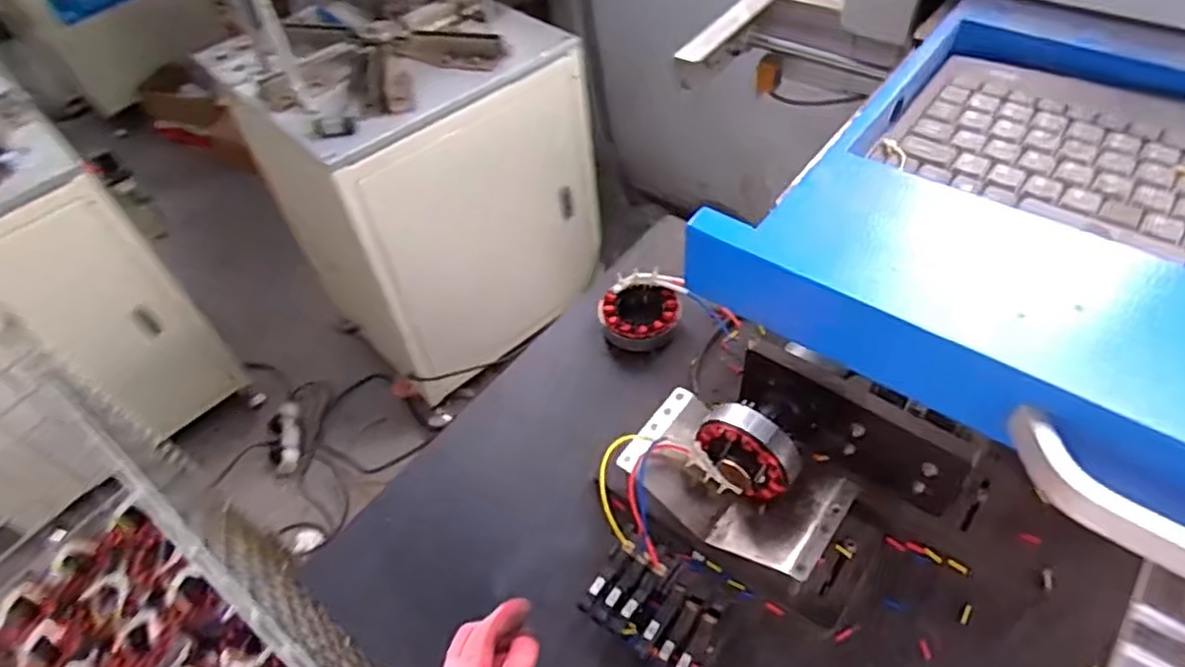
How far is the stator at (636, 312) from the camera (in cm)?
78.3
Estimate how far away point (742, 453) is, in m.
0.574
